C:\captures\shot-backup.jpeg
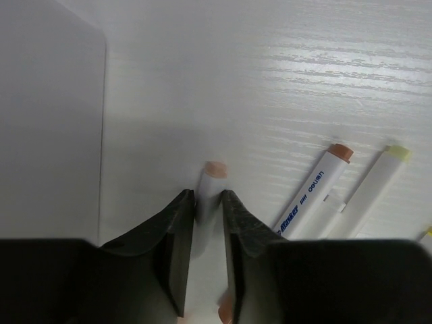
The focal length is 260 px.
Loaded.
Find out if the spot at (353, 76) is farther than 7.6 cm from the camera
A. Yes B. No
A. Yes
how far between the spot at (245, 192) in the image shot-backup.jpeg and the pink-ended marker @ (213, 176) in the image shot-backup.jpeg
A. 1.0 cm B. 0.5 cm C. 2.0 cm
C. 2.0 cm
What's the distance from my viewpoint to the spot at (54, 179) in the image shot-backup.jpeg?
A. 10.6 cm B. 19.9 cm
A. 10.6 cm
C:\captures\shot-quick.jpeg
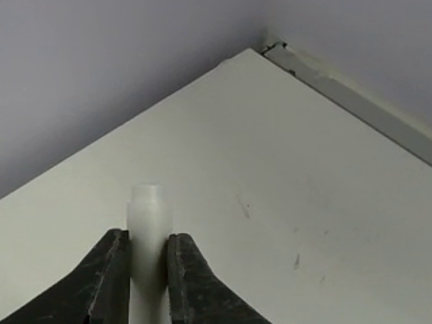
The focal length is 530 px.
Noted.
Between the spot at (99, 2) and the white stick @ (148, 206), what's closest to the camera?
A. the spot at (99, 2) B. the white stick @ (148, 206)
B. the white stick @ (148, 206)
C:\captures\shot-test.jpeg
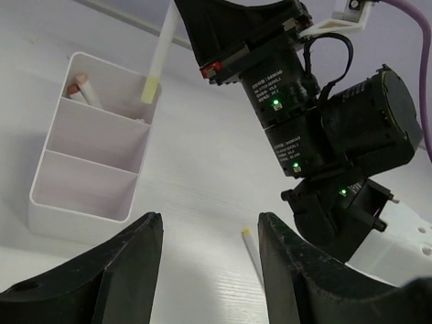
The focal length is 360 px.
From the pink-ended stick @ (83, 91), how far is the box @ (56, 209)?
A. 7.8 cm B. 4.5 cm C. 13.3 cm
C. 13.3 cm
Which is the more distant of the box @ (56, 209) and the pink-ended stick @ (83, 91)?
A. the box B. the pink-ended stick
B. the pink-ended stick
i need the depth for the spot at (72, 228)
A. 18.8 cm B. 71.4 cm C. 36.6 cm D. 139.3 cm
C. 36.6 cm
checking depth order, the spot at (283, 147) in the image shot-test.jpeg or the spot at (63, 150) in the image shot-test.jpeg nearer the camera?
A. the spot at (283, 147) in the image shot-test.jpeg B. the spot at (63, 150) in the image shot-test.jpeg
A. the spot at (283, 147) in the image shot-test.jpeg
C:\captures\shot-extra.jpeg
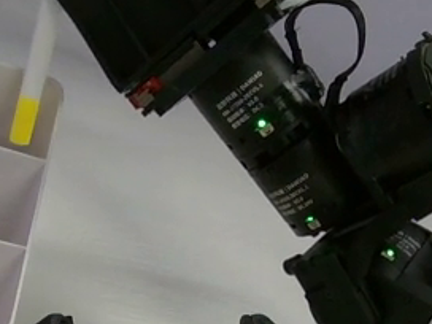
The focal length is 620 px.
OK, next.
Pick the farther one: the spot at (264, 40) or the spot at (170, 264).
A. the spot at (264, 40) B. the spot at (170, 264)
B. the spot at (170, 264)
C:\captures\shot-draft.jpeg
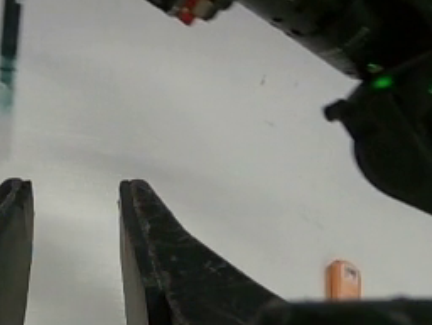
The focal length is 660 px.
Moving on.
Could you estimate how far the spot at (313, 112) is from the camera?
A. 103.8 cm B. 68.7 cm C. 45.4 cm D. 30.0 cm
B. 68.7 cm
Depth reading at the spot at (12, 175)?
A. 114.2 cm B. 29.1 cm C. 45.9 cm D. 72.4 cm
C. 45.9 cm
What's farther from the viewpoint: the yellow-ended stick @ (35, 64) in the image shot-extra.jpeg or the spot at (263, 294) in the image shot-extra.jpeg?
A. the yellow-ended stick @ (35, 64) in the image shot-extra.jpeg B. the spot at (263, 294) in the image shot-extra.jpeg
B. the spot at (263, 294) in the image shot-extra.jpeg
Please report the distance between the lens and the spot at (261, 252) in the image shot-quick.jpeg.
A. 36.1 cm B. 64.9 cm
A. 36.1 cm
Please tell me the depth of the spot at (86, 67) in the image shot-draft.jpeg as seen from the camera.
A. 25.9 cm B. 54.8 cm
B. 54.8 cm
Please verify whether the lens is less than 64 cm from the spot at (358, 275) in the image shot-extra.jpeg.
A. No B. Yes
B. Yes
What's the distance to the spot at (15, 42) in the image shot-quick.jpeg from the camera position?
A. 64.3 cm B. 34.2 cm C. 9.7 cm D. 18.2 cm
B. 34.2 cm
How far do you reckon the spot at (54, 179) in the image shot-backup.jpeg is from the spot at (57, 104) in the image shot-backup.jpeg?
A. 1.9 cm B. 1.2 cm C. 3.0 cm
C. 3.0 cm
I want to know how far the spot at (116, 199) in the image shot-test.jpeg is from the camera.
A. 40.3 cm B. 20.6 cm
A. 40.3 cm
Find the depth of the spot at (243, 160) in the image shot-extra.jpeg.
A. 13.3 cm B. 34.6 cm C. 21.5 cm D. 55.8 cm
B. 34.6 cm
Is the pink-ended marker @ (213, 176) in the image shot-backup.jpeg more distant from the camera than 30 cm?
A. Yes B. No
B. No
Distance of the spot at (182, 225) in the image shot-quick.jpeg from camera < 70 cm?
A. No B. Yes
B. Yes
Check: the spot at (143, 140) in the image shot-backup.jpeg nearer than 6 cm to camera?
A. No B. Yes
A. No
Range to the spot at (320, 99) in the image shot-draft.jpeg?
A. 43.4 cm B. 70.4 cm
B. 70.4 cm
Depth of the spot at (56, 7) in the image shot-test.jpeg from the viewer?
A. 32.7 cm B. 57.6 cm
B. 57.6 cm
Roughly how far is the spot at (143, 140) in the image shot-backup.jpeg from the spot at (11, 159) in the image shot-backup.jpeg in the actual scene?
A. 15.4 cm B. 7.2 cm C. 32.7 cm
B. 7.2 cm
